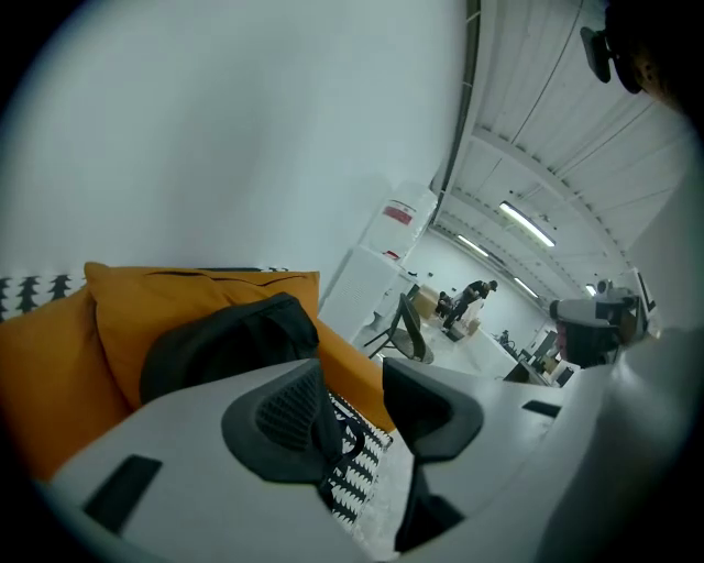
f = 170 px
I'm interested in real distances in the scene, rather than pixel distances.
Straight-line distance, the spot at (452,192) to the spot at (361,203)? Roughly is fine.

Around 3861 millimeters.

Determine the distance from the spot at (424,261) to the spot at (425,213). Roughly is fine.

The distance is about 5440 millimeters.

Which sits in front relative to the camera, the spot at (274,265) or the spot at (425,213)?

The spot at (274,265) sits closer.

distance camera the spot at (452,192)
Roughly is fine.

Estimated at 3428 millimeters.

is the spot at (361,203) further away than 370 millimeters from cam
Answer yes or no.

yes

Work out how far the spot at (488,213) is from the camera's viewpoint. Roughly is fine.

I'd estimate 3166 millimeters.

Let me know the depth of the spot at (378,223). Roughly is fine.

Approximately 1009 millimeters.

